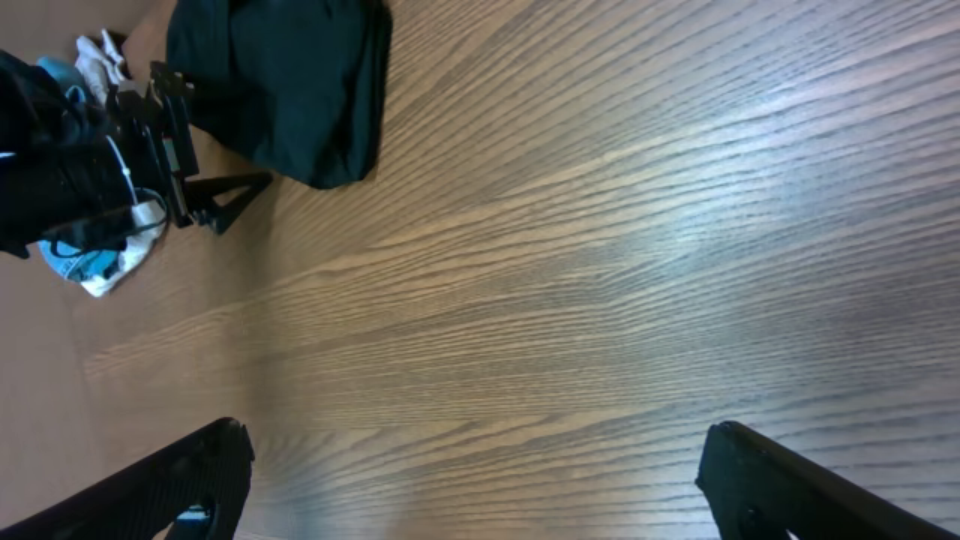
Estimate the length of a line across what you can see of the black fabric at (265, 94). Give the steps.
True span ≈ 14.6 cm
Opposite edges: (197, 94), (383, 94)
Span in the image = 383 − 197 = 186 px
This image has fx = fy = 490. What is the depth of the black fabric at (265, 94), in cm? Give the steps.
Distance from the camera = focal length × true span / span in the image = 490 × 14.6 / 186 = 38.5 cm
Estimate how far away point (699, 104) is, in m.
0.276
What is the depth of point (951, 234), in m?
0.225
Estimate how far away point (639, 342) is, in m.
0.311
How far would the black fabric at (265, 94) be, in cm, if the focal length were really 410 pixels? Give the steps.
Distance from the camera = focal length × true span / span in the image = 410 × 14.6 / 186 = 32.2 cm
